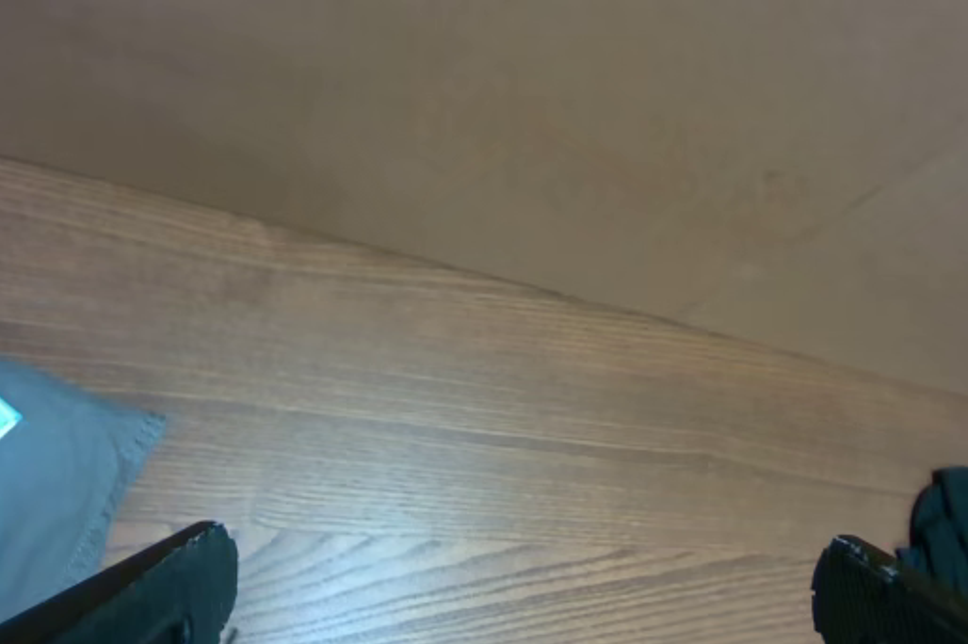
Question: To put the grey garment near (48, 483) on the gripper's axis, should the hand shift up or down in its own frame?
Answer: down

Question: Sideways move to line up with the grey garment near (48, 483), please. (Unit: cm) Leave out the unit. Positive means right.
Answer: -25.7

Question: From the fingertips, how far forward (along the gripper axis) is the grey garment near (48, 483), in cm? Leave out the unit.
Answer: 18.5

